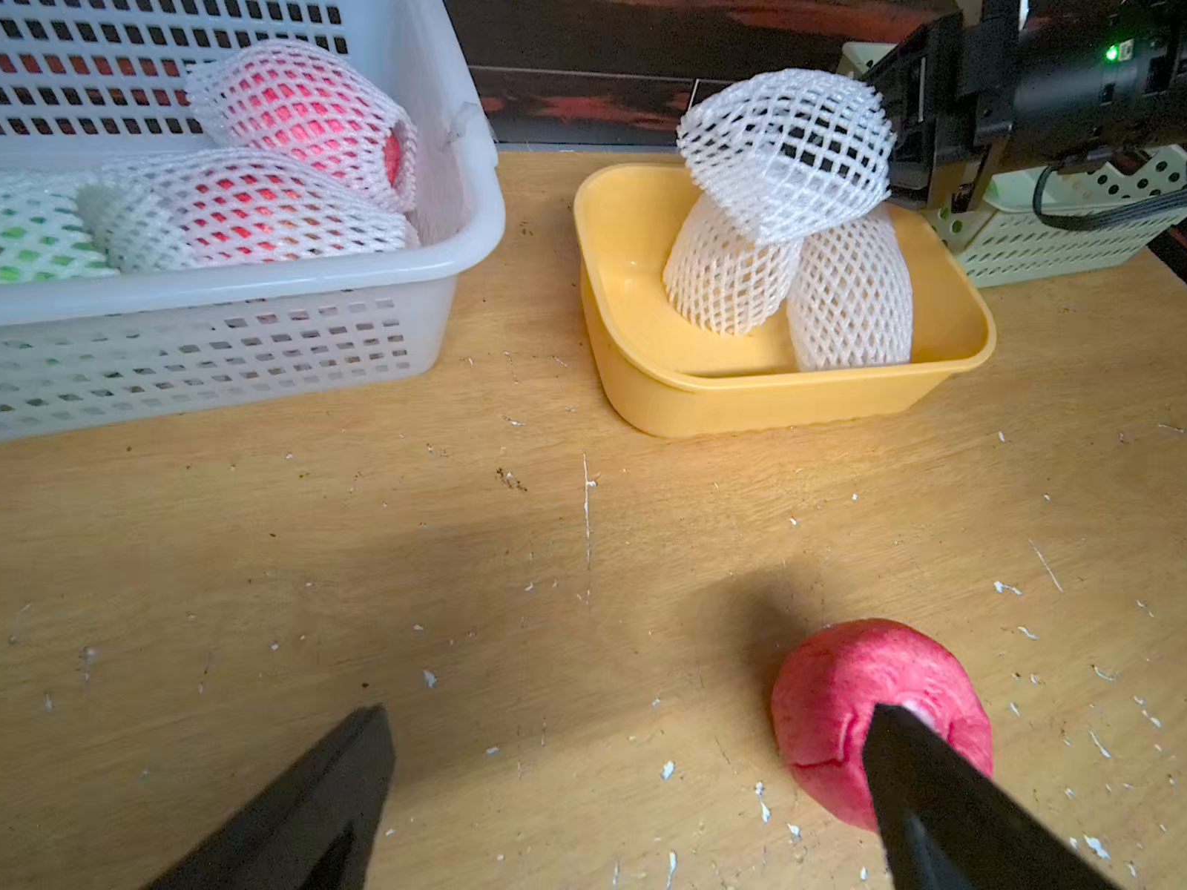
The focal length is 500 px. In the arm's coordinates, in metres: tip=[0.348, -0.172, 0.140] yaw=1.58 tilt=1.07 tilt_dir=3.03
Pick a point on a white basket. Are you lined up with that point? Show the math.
White basket: pixel (196, 292)
Where the gripper would land if lowered straight down: (551, 770)
Error right in the image ≈ -0.131 m
Error up in the image ≈ 0.116 m
Image right, in the arm's axes = (cos(yaw), sin(yaw)) = (cos(1.58), sin(1.58)) = (-0.009, 1.000)
Image up, in the arm's axes = (-sin(yaw), cos(yaw)) = (-1.000, -0.009)
Move = error right × image right + error up × image up = -0.131 × (-0.009, 1.000) + 0.116 × (-1.000, -0.009) = (-0.115, -0.132) m
Goal = tip + move = (0.348, -0.172) + (-0.115, -0.132) = (0.233, -0.304) m
Length of the move = √((-0.115)² + (-0.132)²) = 0.175 m
Lined up (within 0.02 m)? 0.175 ≥ 0.02, so no
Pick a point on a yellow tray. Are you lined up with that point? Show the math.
Yellow tray: pixel (659, 386)
Where the gripper would land if lowered straight down: (551, 770)
Error right in the image ≈ 0.035 m
Error up in the image ≈ 0.146 m
Image right, in the arm's axes = (cos(yaw), sin(yaw)) = (cos(1.58), sin(1.58)) = (-0.009, 1.000)
Image up, in the arm's axes = (-sin(yaw), cos(yaw)) = (-1.000, -0.009)
Move = error right × image right + error up × image up = 0.035 × (-0.009, 1.000) + 0.146 × (-1.000, -0.009) = (-0.146, 0.034) m
Goal = tip + move = (0.348, -0.172) + (-0.146, 0.034) = (0.202, -0.138) m
Length of the move = √((-0.146)² + 0.034²) = 0.150 m
Lined up (within 0.02 m)? 0.150 ≥ 0.02, so no
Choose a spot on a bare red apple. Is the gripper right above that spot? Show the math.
Bare red apple: pixel (839, 690)
Where the gripper would land if lowered straight down: (551, 770)
Error right in the image ≈ 0.093 m
Error up in the image ≈ 0.021 m
Image right, in the arm's axes = (cos(yaw), sin(yaw)) = (cos(1.58), sin(1.58)) = (-0.009, 1.000)
Image up, in the arm's axes = (-sin(yaw), cos(yaw)) = (-1.000, -0.009)
Move = error right × image right + error up × image up = 0.093 × (-0.009, 1.000) + 0.021 × (-1.000, -0.009) = (-0.022, 0.093) m
Goal = tip + move = (0.348, -0.172) + (-0.022, 0.093) = (0.326, -0.079) m
Length of the move = √((-0.022)² + 0.093²) = 0.096 m
Lined up (within 0.02 m)? 0.096 ≥ 0.02, so no
